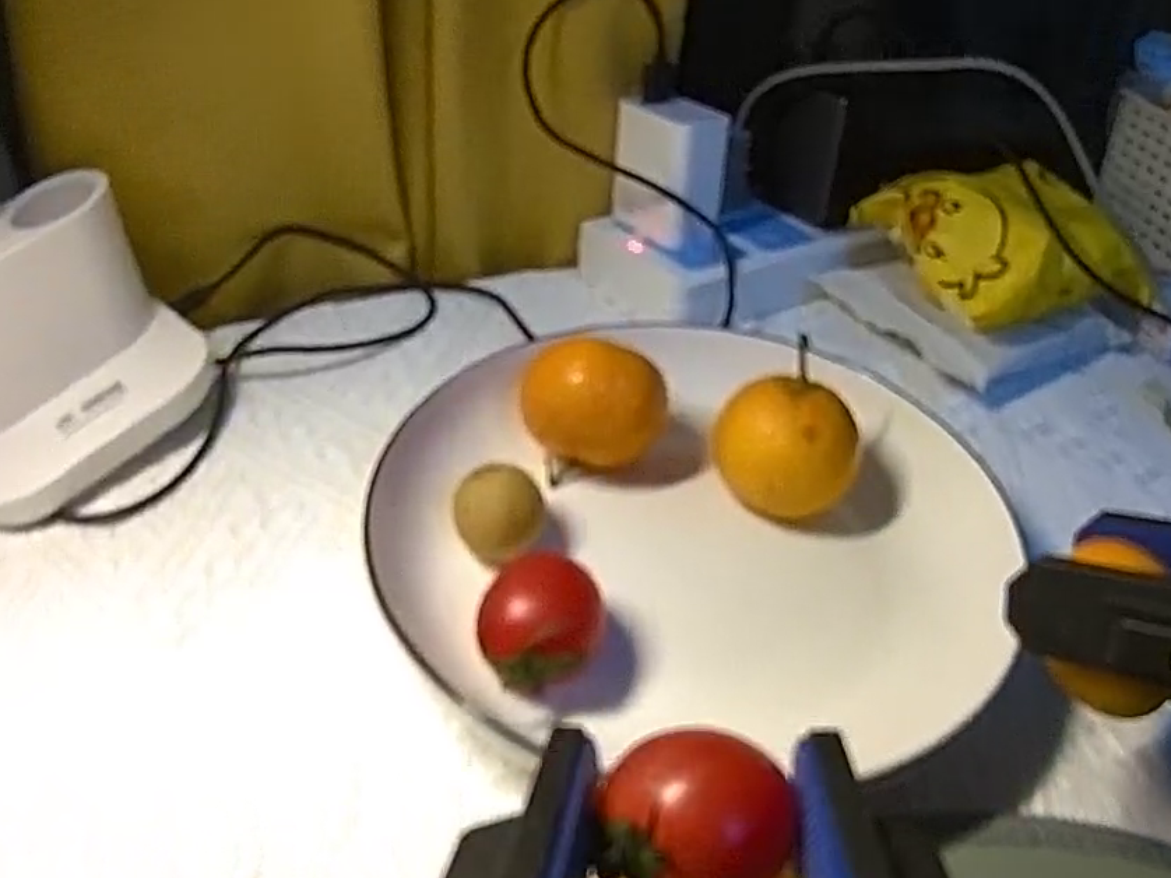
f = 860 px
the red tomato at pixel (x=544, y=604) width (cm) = 3.0
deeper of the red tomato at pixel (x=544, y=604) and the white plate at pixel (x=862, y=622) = white plate
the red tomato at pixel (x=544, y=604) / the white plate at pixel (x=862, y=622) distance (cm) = 9.1
